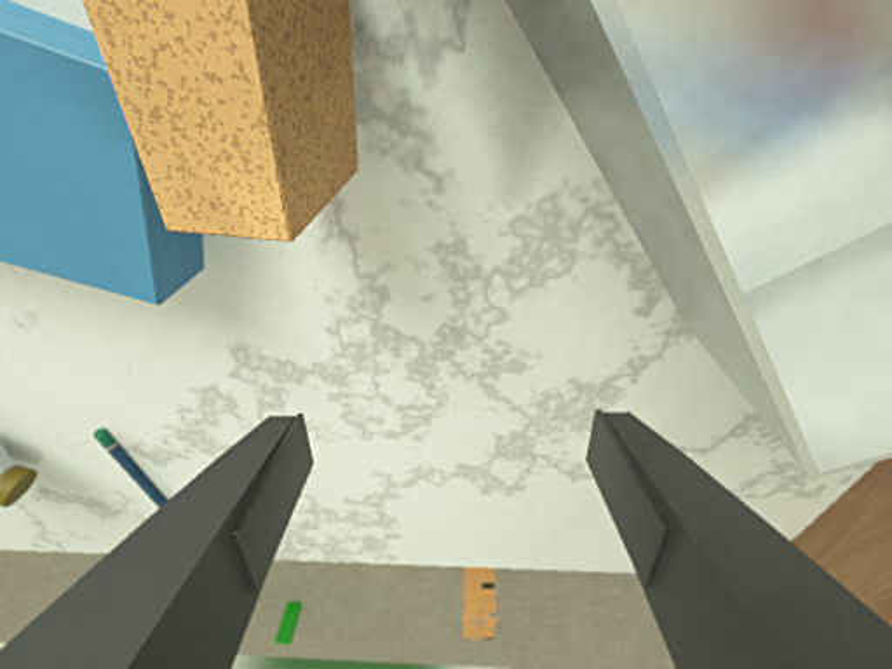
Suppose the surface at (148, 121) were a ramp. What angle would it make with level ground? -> 0 degrees
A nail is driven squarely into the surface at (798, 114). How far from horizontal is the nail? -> 90 degrees
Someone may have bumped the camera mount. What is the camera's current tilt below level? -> 53 degrees
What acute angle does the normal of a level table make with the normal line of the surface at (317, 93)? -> 90 degrees
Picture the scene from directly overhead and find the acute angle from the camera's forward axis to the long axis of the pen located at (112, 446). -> 5 degrees
